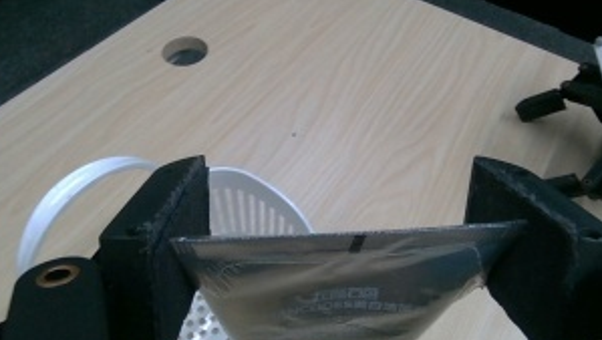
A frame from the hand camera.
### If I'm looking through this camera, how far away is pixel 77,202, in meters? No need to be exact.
0.36

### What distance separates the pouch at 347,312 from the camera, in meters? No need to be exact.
0.08

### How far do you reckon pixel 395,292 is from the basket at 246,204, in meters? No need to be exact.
0.21

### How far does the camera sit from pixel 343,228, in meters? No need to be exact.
0.36

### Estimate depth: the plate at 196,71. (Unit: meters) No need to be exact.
not in view

